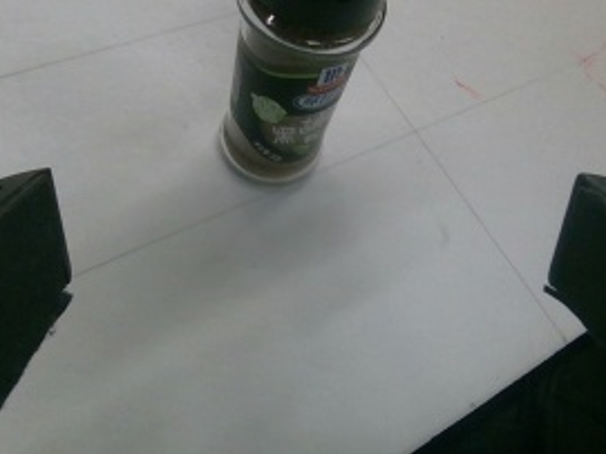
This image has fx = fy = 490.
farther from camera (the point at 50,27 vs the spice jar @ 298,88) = point at 50,27
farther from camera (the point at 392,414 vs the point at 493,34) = point at 493,34
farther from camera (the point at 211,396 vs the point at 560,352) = point at 560,352
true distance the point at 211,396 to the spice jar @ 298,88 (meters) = 0.101
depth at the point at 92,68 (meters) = 0.200
